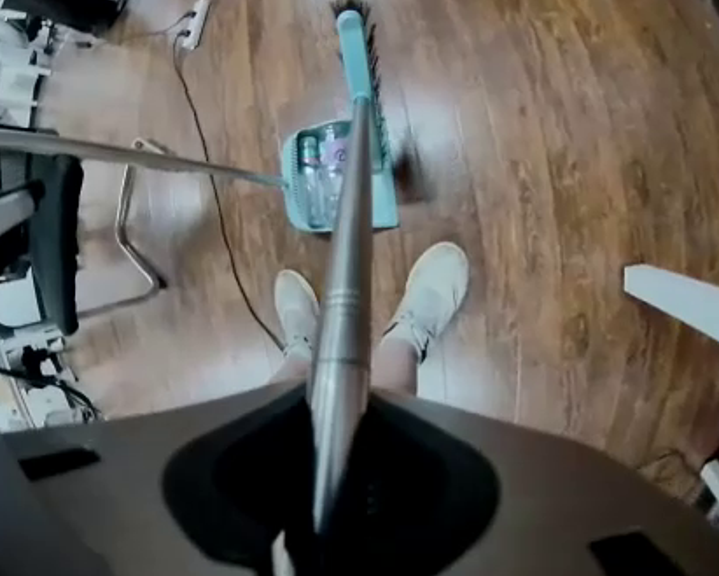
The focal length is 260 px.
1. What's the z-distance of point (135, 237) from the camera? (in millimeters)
948 millimeters
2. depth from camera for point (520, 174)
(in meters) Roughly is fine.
0.47 meters
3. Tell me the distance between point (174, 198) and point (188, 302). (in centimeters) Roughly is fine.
39 centimeters
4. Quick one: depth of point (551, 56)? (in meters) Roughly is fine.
0.37 meters
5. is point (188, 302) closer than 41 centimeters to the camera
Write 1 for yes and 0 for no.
0
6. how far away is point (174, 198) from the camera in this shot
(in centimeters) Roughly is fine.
80 centimeters
